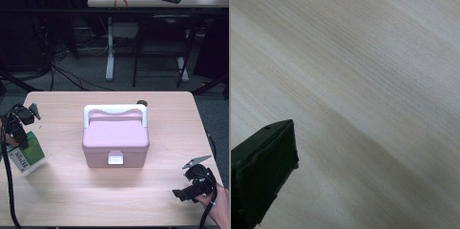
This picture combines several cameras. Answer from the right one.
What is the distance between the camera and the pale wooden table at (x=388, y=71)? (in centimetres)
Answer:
13.2 cm
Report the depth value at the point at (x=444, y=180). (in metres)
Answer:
0.116 m
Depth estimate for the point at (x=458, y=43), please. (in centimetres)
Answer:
12.5 cm
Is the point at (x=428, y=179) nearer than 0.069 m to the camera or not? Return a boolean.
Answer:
False
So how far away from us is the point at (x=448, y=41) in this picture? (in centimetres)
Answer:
12.7 cm
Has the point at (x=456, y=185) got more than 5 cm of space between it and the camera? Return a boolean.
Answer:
True
